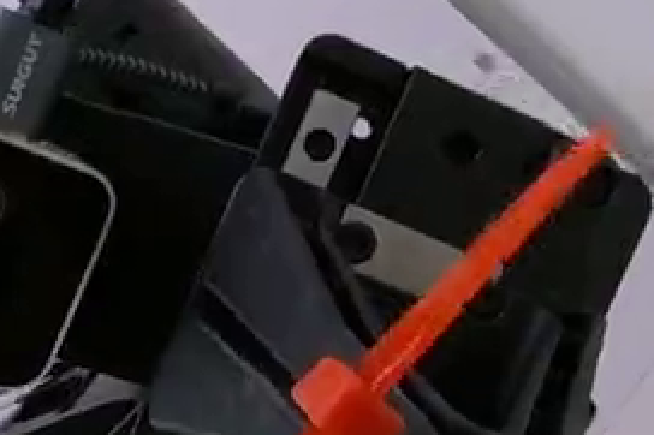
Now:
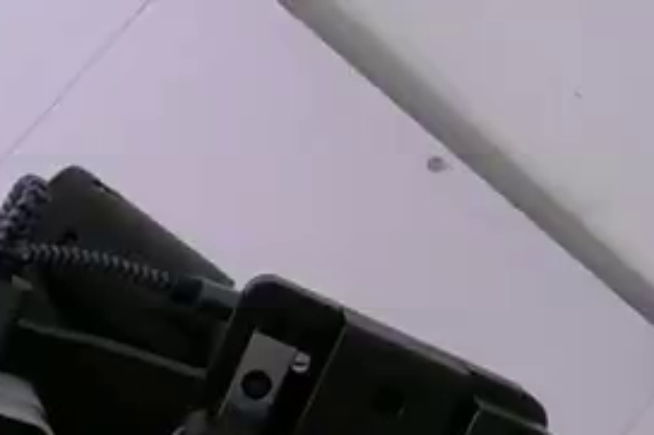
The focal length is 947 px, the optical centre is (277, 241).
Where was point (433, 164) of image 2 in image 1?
[482, 61]
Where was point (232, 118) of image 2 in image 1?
[271, 10]
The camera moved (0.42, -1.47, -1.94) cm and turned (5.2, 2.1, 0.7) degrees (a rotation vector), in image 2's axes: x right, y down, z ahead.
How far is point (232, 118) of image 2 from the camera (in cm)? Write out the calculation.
Match in image 1: (271, 10)
Lens distortion: small
Without the rotation = (271, 10) rotated by (-5.2, -2.1, -0.7) degrees = (234, 99)
Parallax in y = 99 - 118 = -19 px
Pixels from centre = 99 - 241 = -142 px
Depth = (focal length * move down - pixels from centre * move ahead) / parallax = (947 * (-1.47) - (-142) * (-1.94)) / (-19) = (-1392.09 - 275.48) / (-19) = -1667.57 / (-19) = 87.8 cm
